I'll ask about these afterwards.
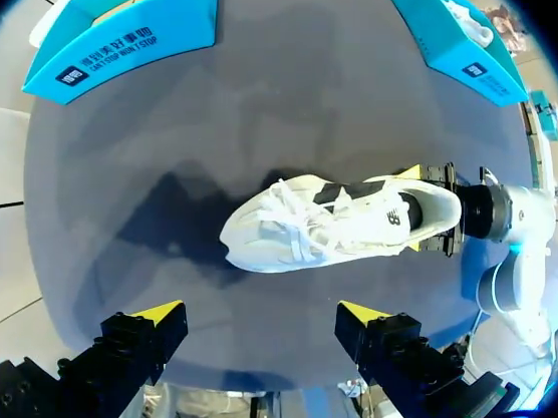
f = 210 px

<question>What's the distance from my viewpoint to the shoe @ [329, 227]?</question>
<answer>20.0 cm</answer>
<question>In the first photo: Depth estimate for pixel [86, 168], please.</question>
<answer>25.8 cm</answer>
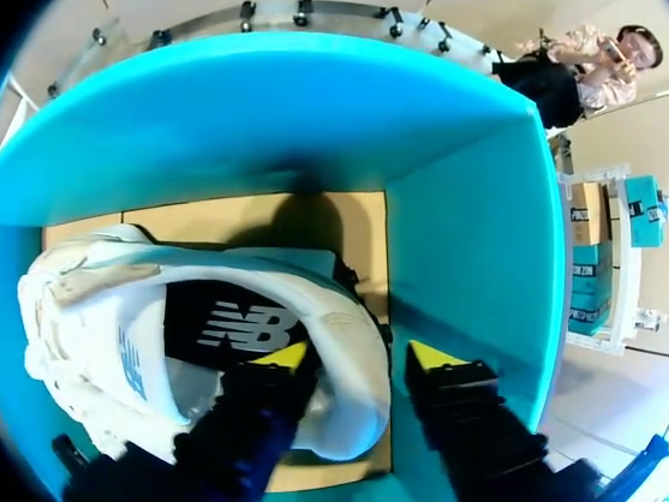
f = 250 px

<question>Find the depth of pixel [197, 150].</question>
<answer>8.2 cm</answer>
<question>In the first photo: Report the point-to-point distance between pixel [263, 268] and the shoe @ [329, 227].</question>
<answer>8.7 cm</answer>
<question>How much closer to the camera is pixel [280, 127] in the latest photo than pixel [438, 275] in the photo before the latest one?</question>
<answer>23.4 cm</answer>
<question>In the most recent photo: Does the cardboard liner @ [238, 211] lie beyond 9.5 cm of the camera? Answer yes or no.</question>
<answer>Yes</answer>
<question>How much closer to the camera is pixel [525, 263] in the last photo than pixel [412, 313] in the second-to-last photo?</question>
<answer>24.7 cm</answer>
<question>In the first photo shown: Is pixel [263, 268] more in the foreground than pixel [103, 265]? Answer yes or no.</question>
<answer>Yes</answer>
